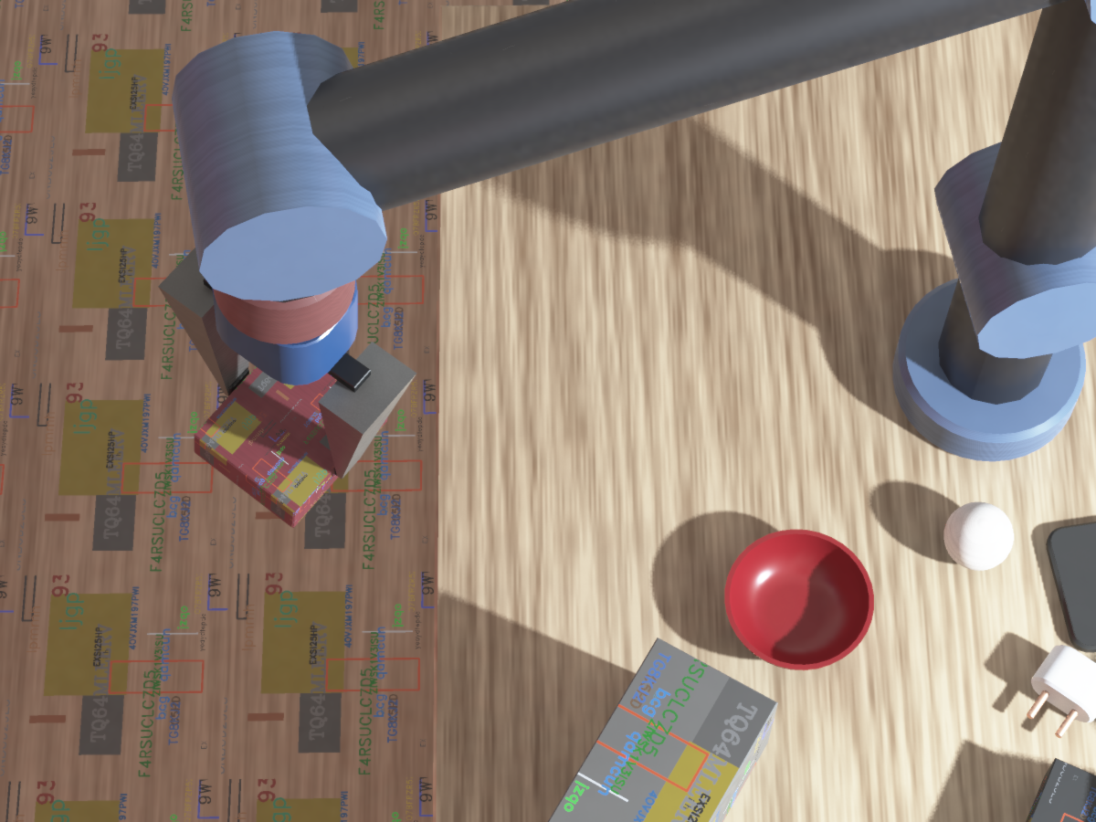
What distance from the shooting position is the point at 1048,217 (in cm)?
132.6

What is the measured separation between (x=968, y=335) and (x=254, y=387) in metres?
0.403

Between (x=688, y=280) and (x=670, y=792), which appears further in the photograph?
(x=688, y=280)

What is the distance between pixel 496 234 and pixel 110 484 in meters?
0.723

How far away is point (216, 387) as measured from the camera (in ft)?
7.435

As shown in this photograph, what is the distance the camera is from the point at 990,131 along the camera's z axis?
164.6 centimetres

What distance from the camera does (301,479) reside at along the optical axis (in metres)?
1.417

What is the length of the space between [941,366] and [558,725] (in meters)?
0.311

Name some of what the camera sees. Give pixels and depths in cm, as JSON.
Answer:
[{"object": "ball", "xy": [978, 536], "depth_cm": 149.0}, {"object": "bowl", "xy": [799, 599], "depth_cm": 151.0}]

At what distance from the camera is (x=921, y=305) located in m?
1.556

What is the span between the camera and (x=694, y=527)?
5.029 ft

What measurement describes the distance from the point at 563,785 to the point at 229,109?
0.488 metres

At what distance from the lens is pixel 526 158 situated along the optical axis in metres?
1.160

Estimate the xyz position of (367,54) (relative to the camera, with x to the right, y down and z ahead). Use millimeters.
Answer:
(-167, -330, 2409)

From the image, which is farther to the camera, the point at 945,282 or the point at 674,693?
the point at 945,282

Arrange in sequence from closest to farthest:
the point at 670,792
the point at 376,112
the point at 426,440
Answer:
the point at 376,112
the point at 670,792
the point at 426,440

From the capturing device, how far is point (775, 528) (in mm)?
1533

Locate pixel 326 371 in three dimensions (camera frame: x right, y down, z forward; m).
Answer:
(-0.112, -0.020, 1.315)
